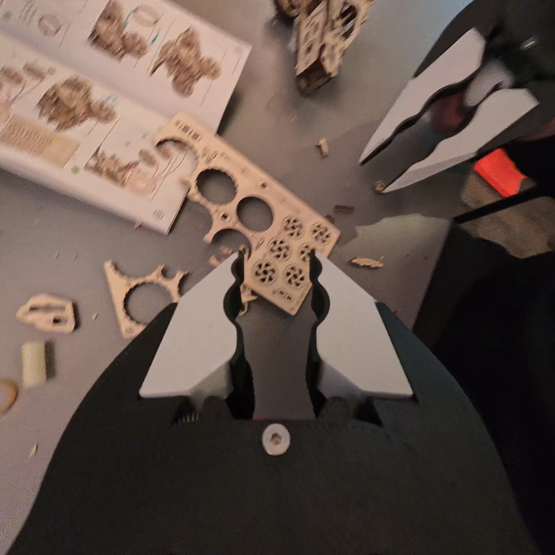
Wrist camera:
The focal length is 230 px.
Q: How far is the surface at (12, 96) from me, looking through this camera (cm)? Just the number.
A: 15.1
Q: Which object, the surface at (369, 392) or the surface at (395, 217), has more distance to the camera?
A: surface at (395, 217)
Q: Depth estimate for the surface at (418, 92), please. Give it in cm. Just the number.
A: 17.6
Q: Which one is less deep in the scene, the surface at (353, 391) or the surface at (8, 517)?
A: surface at (353, 391)
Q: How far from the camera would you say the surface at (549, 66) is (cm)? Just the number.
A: 14.8
